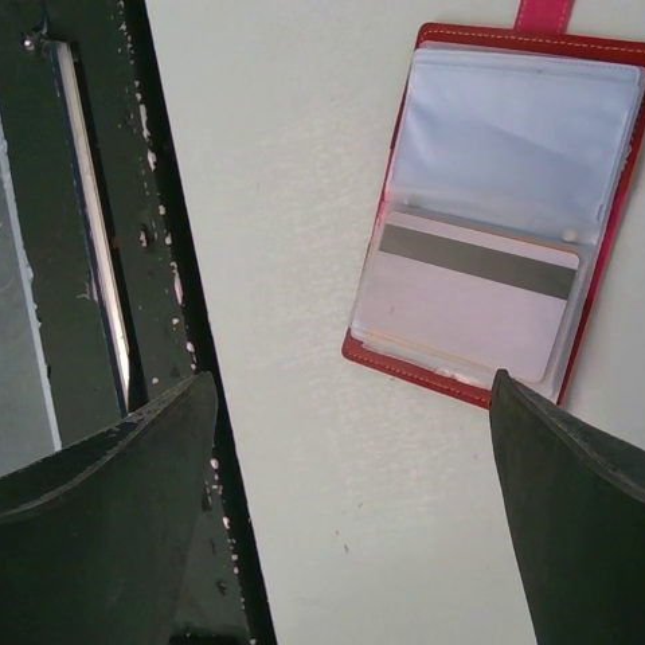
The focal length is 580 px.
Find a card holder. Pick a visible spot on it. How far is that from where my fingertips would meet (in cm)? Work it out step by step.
Where the fingertips would meet: pixel (351, 388), depth: about 14.9 cm
Card holder: pixel (524, 113), depth: about 23.8 cm
Ahead = object depth - fingertip depth = 23.8 - 14.9 = 8.9 cm
Right of the fingertips: about 7.1 cm
Down from the fingertips: about -10.3 cm
Total distance = sqrt(ahead^2 + right^2 + down^2) = sqrt(8.9^2 + 7.1^2 + (-10.3)^2) = 15.4 cm
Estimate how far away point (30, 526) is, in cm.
6.4
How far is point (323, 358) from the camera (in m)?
0.296
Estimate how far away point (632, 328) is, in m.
0.235
